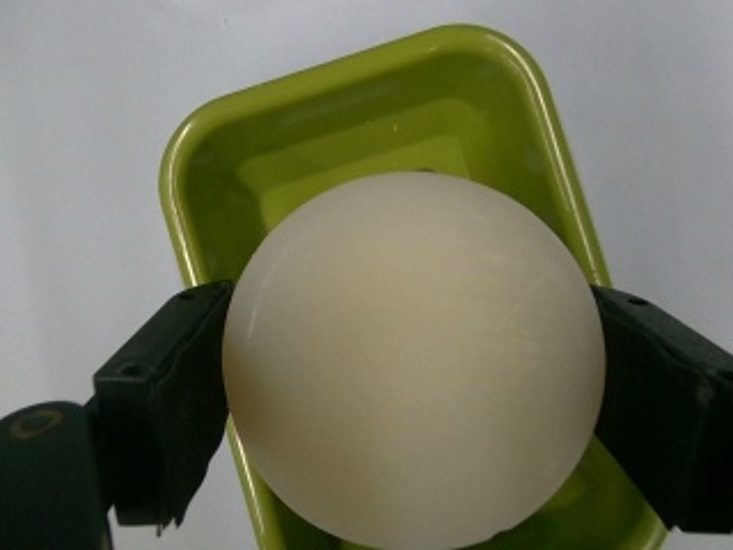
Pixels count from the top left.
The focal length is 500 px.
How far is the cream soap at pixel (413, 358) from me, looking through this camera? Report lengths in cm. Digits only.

7.5

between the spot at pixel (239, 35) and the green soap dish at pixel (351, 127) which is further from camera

spot at pixel (239, 35)

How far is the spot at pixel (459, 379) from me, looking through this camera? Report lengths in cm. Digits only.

7.5

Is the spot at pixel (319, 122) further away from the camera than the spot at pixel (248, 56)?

No

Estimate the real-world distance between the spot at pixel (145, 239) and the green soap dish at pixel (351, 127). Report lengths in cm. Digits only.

7.4

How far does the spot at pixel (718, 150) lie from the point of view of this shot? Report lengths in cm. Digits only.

14.7

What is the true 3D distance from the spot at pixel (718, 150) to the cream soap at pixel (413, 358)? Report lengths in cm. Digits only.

12.9

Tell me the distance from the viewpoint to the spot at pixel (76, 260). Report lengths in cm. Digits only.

15.4

